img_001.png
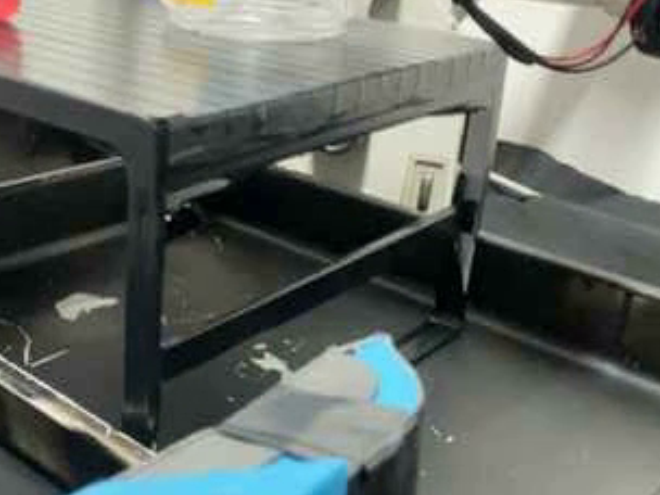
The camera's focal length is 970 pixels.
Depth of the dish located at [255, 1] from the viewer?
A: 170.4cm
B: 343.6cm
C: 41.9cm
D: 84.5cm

C

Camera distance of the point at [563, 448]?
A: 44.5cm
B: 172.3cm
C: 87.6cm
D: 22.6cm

A

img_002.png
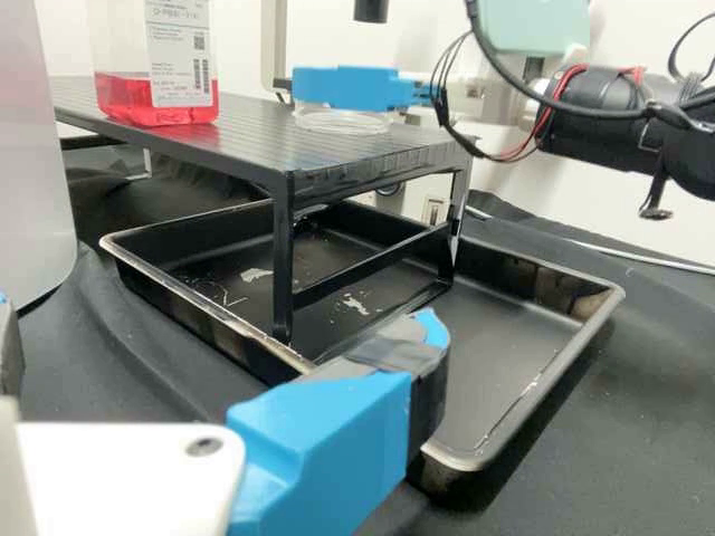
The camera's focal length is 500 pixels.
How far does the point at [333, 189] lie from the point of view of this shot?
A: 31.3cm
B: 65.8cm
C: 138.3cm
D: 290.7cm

A

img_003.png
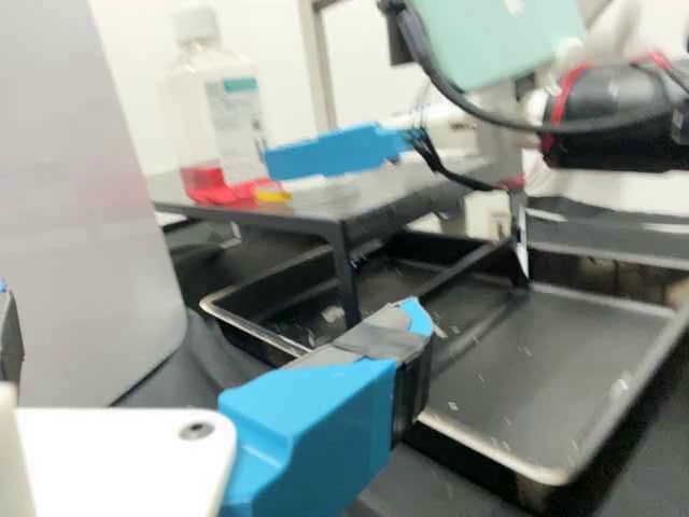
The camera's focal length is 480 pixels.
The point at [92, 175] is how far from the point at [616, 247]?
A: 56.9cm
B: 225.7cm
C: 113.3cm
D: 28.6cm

A

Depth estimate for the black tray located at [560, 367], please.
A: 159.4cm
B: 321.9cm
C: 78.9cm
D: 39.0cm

D

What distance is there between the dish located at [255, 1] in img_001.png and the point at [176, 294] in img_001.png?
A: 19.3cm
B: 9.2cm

A

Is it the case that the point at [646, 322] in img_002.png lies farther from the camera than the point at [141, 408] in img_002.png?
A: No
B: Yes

B

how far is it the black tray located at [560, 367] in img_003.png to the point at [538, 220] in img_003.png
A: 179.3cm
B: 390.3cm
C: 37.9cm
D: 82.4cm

C

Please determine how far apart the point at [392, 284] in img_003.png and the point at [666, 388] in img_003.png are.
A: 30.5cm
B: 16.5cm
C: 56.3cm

A

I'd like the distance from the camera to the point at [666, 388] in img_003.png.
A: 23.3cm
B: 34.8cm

B

